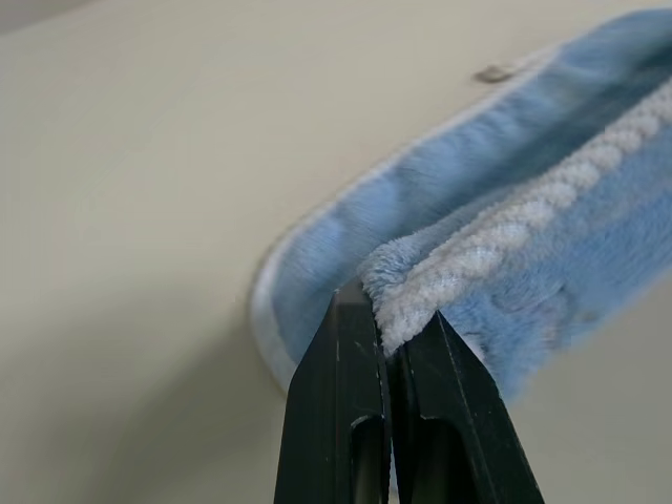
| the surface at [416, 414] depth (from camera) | 6.1 cm |
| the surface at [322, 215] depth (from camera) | 17.0 cm |
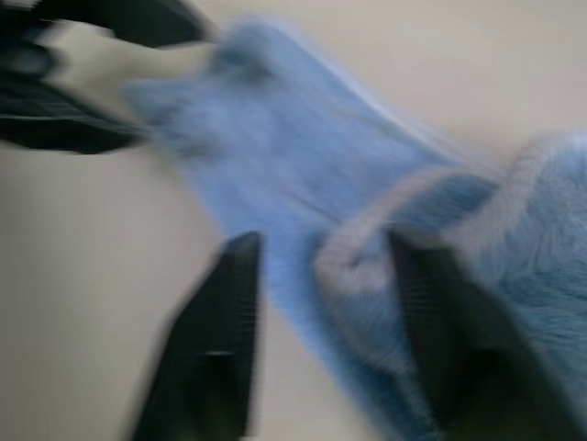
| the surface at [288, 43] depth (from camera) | 23.3 cm |
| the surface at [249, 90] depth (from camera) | 21.5 cm |
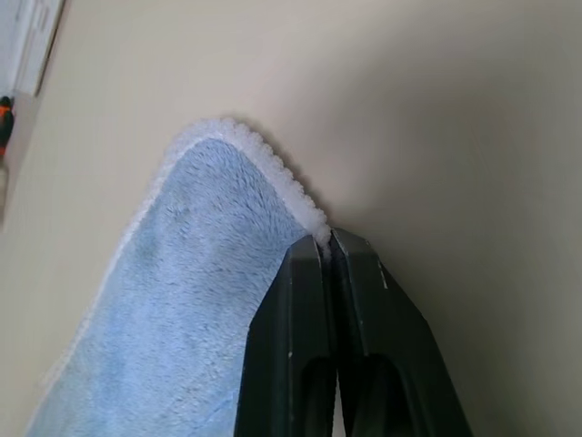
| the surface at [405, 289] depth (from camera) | 8.1 cm |
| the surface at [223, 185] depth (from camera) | 11.3 cm |
